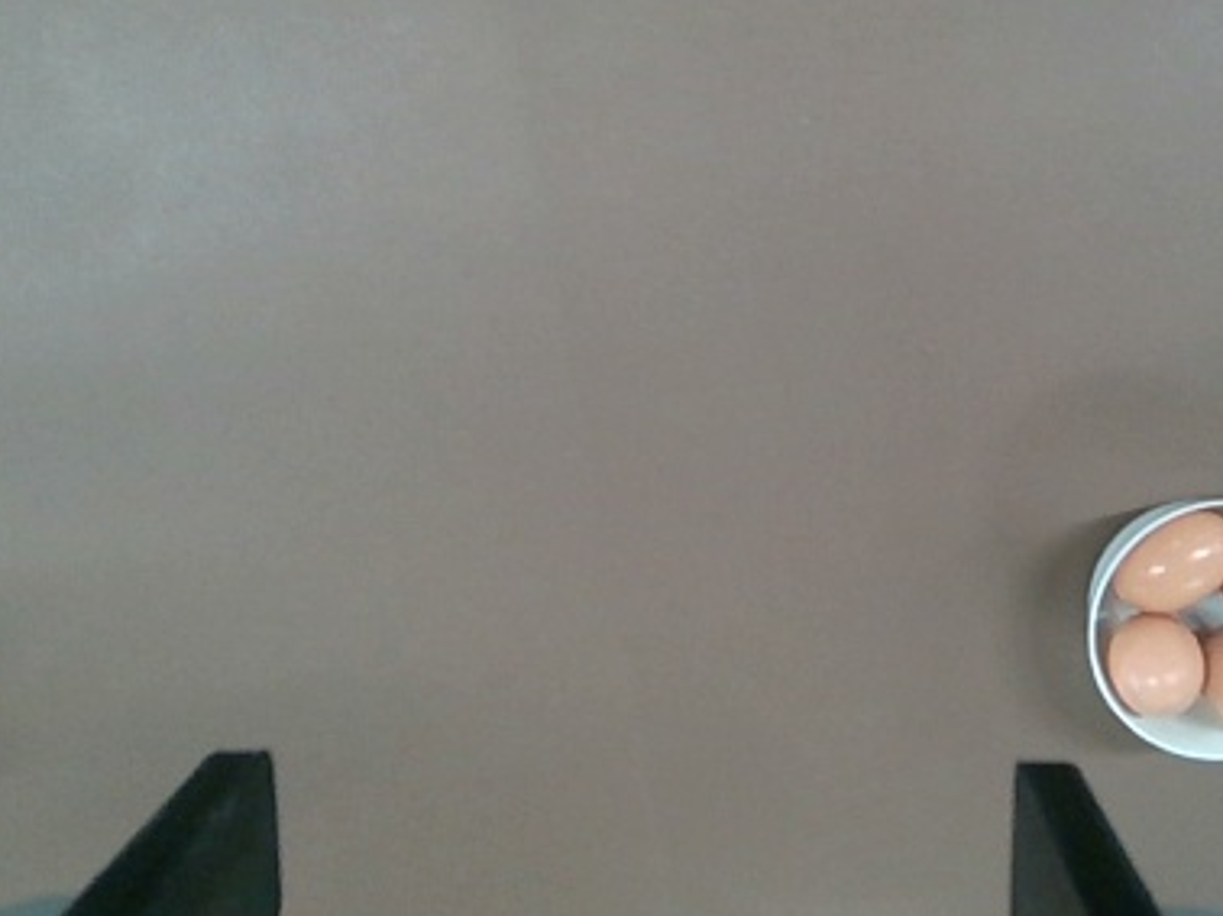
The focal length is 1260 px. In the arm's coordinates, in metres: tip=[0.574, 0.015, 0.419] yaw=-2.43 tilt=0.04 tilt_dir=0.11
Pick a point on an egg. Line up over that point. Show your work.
Egg: pixel (1179, 561)
Going straight down, the gripper lands at: (738, 376)
Error right in the picture ≈ 0.193 m
Error up in the picture ≈ -0.079 m
Picture right, in the arm's axes = (cos(yaw), sin(yaw)) = (cos(-2.43), sin(-2.43)) = (-0.757, -0.653)
Picture up, in the arm's axes = (-sin(yaw), cos(yaw)) = (0.653, -0.757)
Move = error right × picture right + error up × picture up = 0.193 × (-0.757, -0.653) + (-0.079) × (0.653, -0.757) = (-0.198, -0.066) m
Target = tip + move = (0.574, 0.015) + (-0.198, -0.066) = (0.376, -0.051) m
Length of the move = √((-0.198)² + (-0.066)²) = 0.209 m
Already lined up (within 0.02 m)? 0.209 ≥ 0.02, so no
